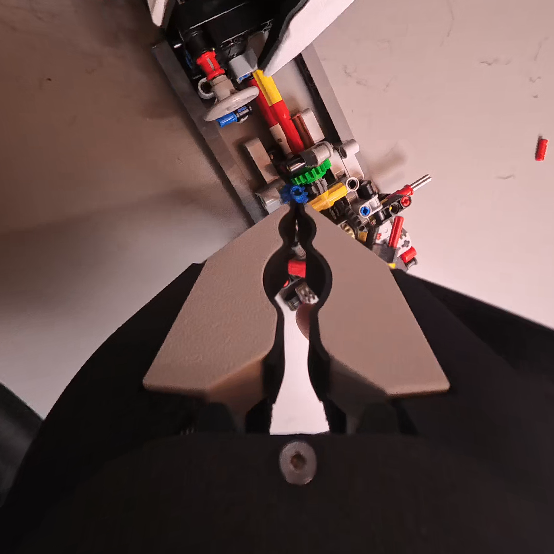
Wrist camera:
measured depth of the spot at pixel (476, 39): 17.9 centimeters
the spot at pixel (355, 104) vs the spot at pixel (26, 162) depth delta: 2.5 centimeters
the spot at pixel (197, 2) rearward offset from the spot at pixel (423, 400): 4.0 centimeters
